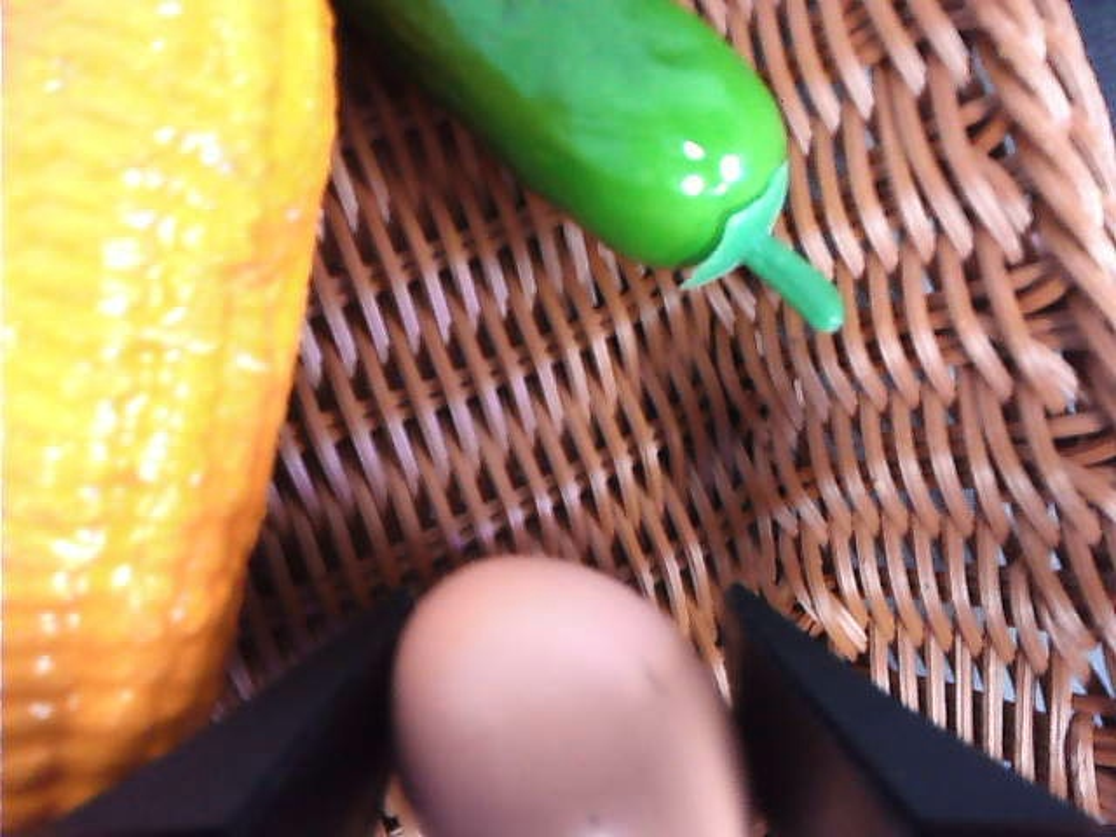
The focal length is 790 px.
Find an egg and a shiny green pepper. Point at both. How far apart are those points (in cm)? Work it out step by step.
Egg: pixel (555, 710), depth: about 8.5 cm
Shiny green pepper: pixel (618, 105), depth: about 10.3 cm
Gap across the image: about 7.2 cm
Depth gap = 10.3 - 8.5 = 1.8 cm
Distance = sqrt(gap across the image^2 + depth gap^2) = sqrt(7.2^2 + 1.8^2) = 7.4 cm
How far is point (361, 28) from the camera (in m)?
0.12
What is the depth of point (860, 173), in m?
0.12
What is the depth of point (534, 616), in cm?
9.2
